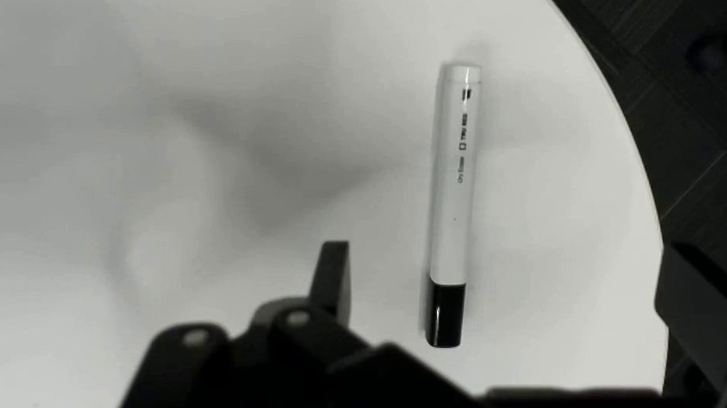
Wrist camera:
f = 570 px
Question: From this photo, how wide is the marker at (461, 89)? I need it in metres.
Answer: Around 0.018 metres

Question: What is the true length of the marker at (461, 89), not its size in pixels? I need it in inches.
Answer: Around 5.3 inches

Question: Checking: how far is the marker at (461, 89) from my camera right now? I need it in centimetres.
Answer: Around 25.2 centimetres

